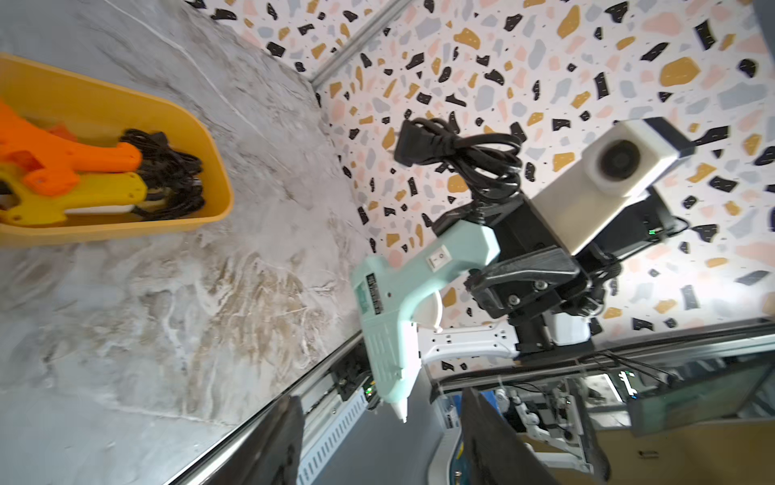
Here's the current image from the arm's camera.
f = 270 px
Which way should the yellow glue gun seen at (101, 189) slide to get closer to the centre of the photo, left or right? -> right
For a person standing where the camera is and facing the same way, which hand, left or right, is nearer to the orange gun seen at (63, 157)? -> left
